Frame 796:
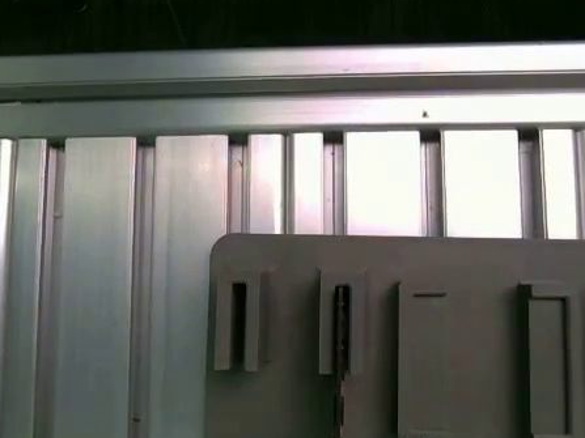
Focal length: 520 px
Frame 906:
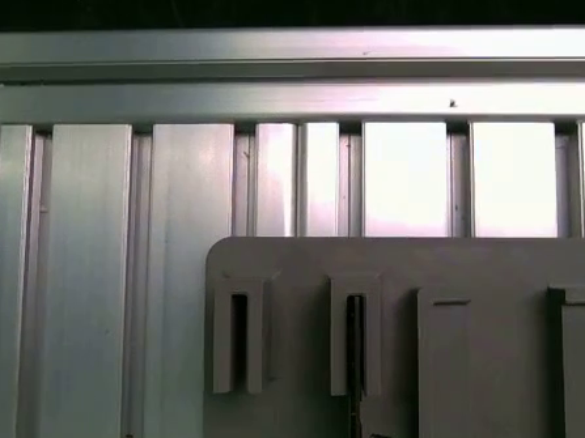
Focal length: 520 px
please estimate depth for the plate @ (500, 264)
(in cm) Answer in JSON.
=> {"estimate_cm": 17.6}
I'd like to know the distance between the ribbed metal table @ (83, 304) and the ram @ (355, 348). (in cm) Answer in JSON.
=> {"estimate_cm": 9.9}
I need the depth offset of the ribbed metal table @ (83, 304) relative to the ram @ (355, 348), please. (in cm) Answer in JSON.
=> {"estimate_cm": 2.8}
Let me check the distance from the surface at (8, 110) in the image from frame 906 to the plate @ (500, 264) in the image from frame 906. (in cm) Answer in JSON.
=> {"estimate_cm": 18.7}
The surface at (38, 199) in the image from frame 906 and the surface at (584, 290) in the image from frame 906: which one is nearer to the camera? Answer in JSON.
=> {"estimate": "surface at (584, 290) in the image from frame 906"}
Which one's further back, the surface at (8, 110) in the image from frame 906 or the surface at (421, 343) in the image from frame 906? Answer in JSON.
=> {"estimate": "surface at (8, 110) in the image from frame 906"}
